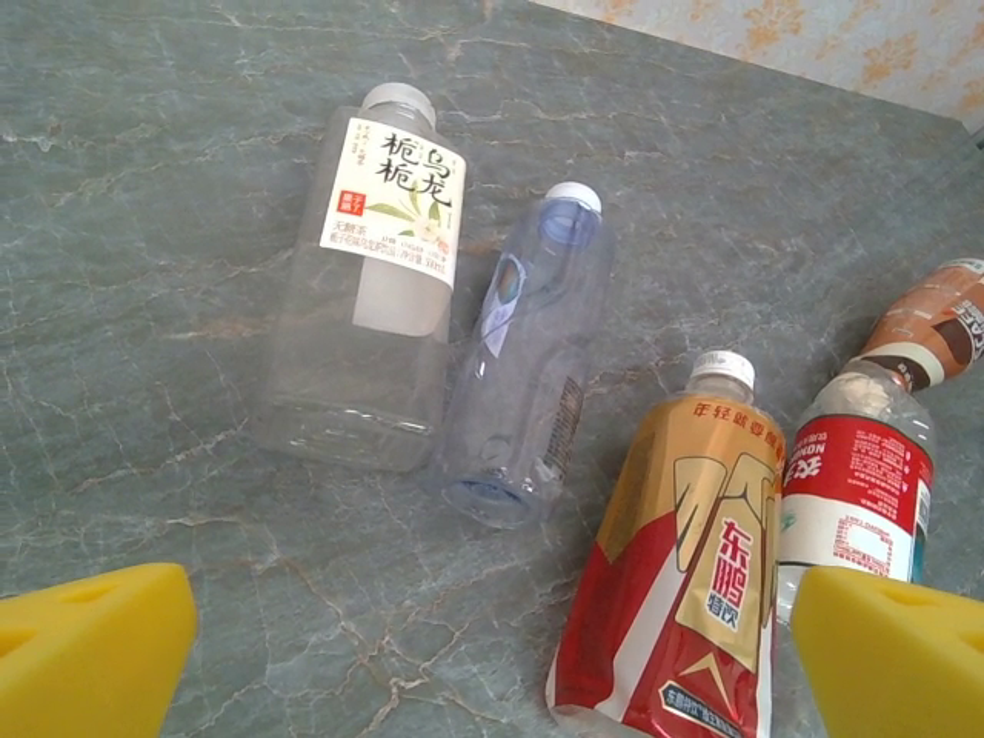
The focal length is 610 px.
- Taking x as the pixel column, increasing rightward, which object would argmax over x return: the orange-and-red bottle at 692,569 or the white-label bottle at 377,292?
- the orange-and-red bottle
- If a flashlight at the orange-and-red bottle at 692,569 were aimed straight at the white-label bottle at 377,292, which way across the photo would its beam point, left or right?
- left
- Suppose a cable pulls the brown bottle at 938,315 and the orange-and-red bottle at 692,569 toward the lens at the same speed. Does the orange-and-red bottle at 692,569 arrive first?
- yes
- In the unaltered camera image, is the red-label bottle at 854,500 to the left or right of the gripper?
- right
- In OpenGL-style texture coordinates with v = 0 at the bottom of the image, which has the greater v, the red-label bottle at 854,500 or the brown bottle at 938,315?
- the brown bottle
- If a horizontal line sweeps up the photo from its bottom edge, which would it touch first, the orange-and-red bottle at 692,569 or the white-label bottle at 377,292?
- the orange-and-red bottle
